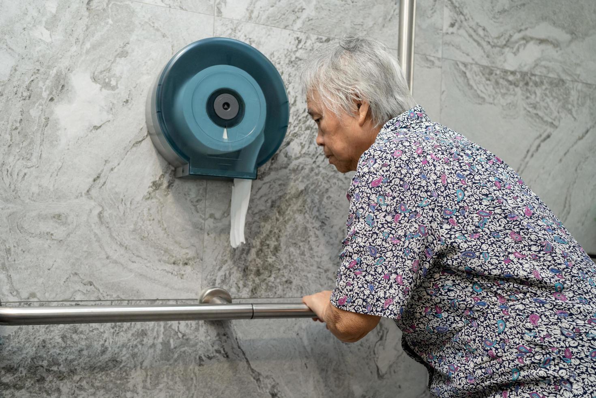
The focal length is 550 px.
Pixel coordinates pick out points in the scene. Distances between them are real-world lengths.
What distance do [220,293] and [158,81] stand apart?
1.58ft

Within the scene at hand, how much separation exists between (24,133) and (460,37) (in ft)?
3.75

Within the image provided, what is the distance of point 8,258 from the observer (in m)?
1.10

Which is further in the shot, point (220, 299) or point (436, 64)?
point (436, 64)

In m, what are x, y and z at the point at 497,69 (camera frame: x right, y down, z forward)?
(0.57, -0.37, 1.57)

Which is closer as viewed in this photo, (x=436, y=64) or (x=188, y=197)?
(x=188, y=197)

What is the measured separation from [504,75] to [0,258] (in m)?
1.37

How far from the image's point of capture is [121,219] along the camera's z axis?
1.18 m

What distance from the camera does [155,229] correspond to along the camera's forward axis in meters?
1.21

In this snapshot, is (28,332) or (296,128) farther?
(296,128)

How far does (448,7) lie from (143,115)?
0.90m

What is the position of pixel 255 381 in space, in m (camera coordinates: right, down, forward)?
(-0.10, 0.42, 1.27)

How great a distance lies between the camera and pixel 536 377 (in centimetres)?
79

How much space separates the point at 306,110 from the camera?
1.36 m

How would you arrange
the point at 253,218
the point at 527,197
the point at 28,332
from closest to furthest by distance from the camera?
the point at 527,197 → the point at 28,332 → the point at 253,218

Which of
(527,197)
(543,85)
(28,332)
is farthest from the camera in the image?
(543,85)

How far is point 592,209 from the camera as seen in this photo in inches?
66.1

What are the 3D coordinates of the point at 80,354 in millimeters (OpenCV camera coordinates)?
(-451, 321, 1130)

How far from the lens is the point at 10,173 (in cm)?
111

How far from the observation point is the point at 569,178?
1646 mm

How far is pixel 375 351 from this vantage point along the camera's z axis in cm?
141

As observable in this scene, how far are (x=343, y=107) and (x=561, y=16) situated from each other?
42.0 inches

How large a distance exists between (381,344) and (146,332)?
0.60 m
